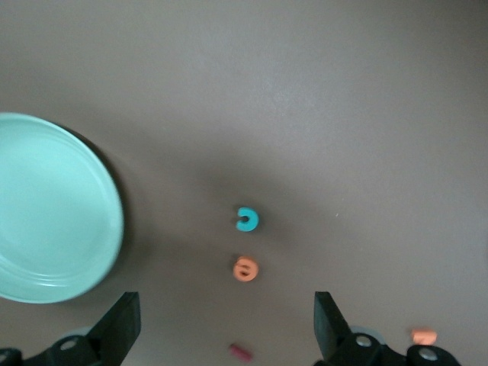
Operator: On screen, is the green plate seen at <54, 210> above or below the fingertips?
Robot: above
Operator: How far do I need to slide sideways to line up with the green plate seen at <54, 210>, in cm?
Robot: 19.9 left
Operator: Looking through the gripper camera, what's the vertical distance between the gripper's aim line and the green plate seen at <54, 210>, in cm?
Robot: 2.3 up
